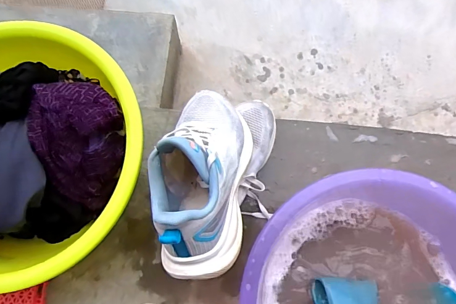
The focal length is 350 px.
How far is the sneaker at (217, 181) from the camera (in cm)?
43.2
